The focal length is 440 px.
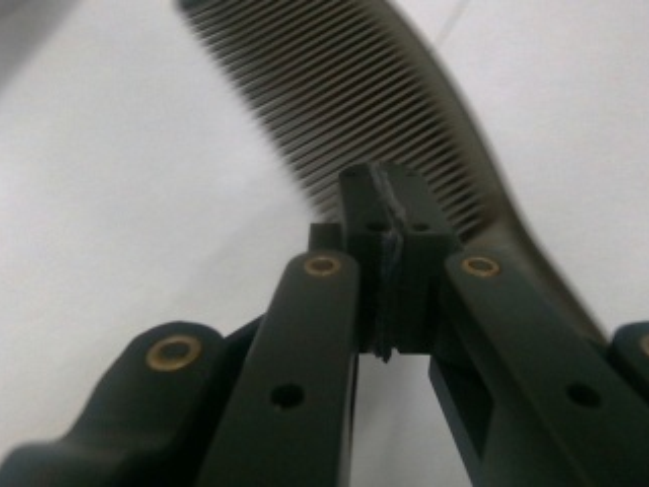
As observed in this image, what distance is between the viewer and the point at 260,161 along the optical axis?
0.396ft

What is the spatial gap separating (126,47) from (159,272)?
65 mm

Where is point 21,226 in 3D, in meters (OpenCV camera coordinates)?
(-0.075, -0.004, 0.113)

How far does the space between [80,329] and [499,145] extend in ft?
0.402

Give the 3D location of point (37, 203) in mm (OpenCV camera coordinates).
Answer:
(-72, -10, 114)

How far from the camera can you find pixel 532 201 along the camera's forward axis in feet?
0.405

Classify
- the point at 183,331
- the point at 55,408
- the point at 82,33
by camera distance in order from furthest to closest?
the point at 82,33, the point at 55,408, the point at 183,331

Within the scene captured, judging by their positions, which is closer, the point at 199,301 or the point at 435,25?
the point at 199,301

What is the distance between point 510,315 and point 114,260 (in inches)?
3.70

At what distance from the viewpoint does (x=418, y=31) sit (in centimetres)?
13.3

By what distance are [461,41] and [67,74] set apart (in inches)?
4.46

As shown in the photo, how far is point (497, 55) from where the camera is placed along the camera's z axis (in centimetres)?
13.3

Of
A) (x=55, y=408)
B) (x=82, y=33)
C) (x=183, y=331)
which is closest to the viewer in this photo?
(x=183, y=331)

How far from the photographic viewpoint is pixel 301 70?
0.414 ft

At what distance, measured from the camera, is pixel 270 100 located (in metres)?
0.124

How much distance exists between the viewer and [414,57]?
12.9 cm

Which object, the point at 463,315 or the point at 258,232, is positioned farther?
the point at 258,232

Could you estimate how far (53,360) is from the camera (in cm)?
10.7

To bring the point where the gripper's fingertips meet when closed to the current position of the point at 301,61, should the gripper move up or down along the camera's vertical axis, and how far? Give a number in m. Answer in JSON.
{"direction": "up", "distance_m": 0.048}

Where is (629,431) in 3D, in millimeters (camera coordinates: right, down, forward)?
(33, 20, 45)

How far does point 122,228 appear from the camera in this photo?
0.114m

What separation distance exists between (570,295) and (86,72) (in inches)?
5.63

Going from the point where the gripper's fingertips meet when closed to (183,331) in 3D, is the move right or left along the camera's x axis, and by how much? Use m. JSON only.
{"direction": "left", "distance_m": 0.031}

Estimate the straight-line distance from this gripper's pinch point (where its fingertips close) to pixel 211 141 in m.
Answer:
0.049

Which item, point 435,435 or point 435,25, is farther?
point 435,25

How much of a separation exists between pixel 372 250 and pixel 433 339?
0.021 metres

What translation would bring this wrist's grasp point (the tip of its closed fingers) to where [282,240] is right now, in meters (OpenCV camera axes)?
(-0.021, 0.004, 0.009)
